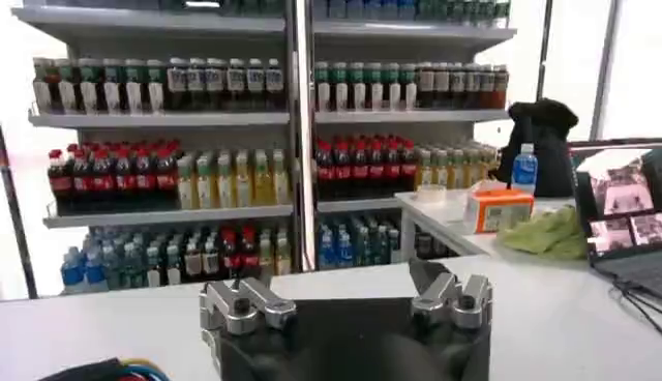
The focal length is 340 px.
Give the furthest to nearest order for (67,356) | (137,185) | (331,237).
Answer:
(331,237) > (137,185) > (67,356)

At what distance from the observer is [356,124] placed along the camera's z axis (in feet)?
5.492

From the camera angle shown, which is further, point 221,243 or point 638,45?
point 638,45

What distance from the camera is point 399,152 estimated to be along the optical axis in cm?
144.7

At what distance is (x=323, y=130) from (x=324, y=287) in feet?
3.766

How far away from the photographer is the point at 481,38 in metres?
1.461

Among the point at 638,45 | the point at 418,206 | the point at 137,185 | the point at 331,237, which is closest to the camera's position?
the point at 418,206

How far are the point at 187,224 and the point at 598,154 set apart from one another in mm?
1489

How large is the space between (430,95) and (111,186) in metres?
1.305

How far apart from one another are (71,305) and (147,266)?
87.6 centimetres

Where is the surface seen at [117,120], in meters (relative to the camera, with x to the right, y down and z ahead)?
(-0.777, -0.272, 1.209)

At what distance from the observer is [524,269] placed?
0.644m

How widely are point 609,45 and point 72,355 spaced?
2.946 m

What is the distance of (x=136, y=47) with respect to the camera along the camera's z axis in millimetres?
1420

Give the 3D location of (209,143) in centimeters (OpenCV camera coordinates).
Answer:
(-58.4, -24.9, 158.5)

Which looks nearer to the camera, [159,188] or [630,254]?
[630,254]

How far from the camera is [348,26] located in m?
1.319

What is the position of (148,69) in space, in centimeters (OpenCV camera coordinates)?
(-68.3, -46.4, 124.0)

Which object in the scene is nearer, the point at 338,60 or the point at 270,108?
the point at 270,108

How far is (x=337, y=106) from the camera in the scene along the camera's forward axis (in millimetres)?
1378

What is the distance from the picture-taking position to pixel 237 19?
1.245 meters

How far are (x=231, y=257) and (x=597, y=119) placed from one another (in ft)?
8.123

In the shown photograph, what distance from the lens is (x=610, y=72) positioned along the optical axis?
218.9 centimetres
